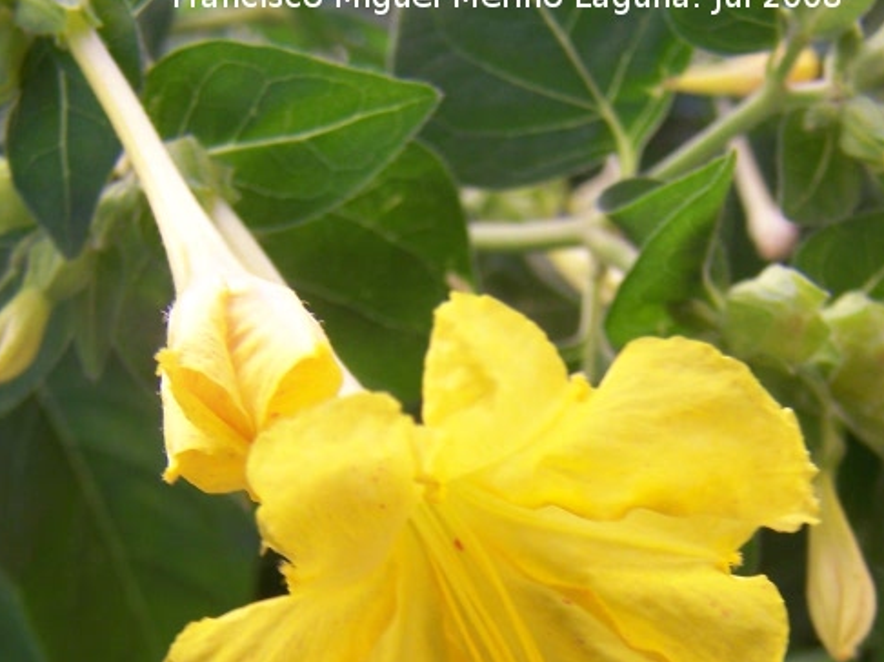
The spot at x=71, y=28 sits 112 mm from the camera.
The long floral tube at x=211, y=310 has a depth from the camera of 97 mm.
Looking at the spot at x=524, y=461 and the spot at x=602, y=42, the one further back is the spot at x=602, y=42.
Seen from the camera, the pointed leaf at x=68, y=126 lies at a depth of 113 mm.
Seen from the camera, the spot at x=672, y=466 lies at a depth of 97 mm.
